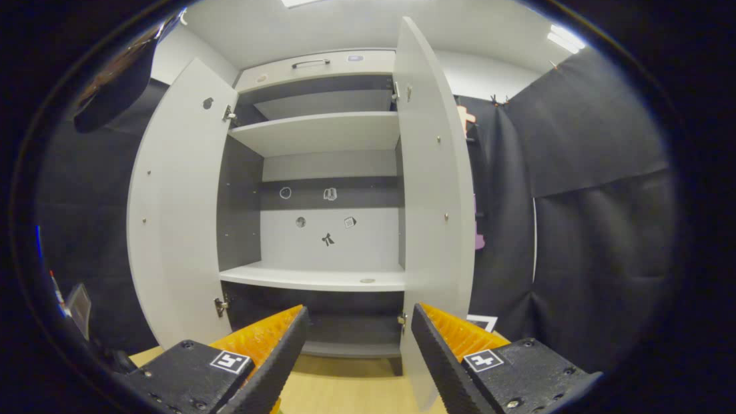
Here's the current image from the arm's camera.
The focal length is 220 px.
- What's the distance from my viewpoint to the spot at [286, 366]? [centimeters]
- About 7.7 cm.
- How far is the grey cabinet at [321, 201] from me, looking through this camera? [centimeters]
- About 75.9 cm.
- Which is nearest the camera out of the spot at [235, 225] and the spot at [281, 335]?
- The spot at [281, 335].
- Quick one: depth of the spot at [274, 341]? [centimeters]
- About 8.5 cm.
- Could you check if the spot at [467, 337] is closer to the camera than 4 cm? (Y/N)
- N.
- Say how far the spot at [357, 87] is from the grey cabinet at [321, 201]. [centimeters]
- About 46.0 cm.
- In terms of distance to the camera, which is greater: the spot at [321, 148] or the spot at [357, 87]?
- The spot at [321, 148].
